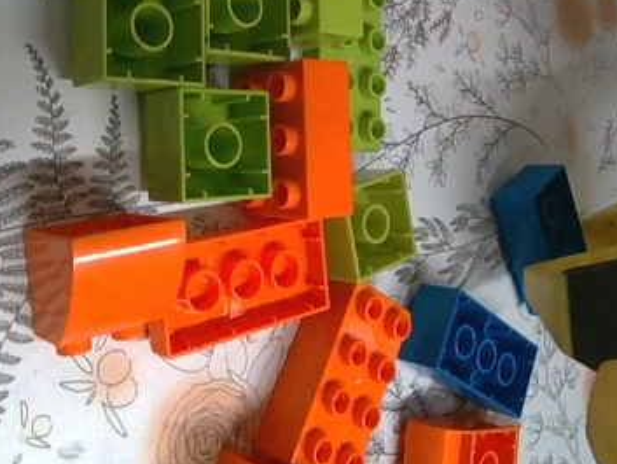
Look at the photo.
In this camera frame, is the green brick near (137, 21) above or below where the gripper is pointing, i.e. should it move up or down? Reply in plain English.
In the camera picture, the vertical way to aim at the green brick near (137, 21) is up.

What's the camera depth reading for the green brick near (137, 21)? Round it. Reply in plain English.
The green brick near (137, 21) has a depth from the camera of 19 cm.

Does the end effector have to travel left to line up with the green brick near (137, 21)? Answer yes or no.
yes

Determine whether the orange studded plastic brick near (254, 277) is within 30 cm of the end-effector fingertips. Answer yes or no.
yes

